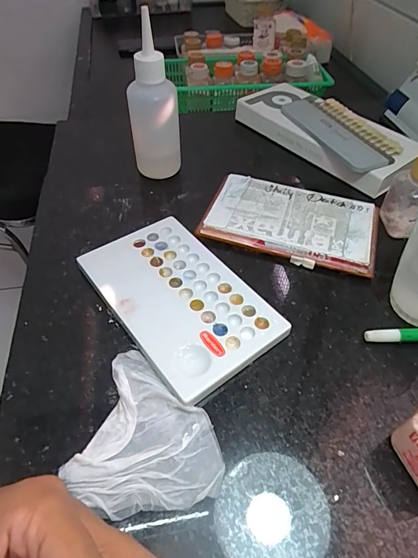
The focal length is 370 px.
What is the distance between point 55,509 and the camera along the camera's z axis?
0.139 meters

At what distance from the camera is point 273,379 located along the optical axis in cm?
24.9

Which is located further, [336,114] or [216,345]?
[336,114]

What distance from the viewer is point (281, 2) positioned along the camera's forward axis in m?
0.858

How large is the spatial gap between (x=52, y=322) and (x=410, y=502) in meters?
0.253

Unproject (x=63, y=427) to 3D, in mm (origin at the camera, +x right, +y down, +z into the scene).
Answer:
(-88, 89, 226)

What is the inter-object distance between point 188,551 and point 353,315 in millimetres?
188

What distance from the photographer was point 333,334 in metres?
0.273

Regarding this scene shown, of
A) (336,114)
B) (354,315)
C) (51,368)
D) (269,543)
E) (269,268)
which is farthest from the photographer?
(336,114)

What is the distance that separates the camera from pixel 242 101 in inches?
18.35

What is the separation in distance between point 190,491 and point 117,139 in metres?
0.369

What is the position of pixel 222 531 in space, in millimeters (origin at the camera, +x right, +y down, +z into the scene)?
(7, 130, 192)

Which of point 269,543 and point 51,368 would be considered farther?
point 51,368

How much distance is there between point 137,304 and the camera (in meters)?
0.276

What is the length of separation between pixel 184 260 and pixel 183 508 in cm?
17.5

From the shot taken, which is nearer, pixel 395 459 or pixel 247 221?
pixel 395 459

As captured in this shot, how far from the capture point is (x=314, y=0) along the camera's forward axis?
937mm

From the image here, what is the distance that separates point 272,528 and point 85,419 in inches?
4.82

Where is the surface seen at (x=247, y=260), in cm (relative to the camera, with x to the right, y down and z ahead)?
(3.4, -1.6, 32.5)

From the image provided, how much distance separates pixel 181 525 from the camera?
194 millimetres

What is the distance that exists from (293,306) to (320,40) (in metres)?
0.687

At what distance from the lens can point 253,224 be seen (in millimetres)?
330

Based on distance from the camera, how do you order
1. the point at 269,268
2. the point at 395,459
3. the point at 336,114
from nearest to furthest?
the point at 395,459
the point at 269,268
the point at 336,114
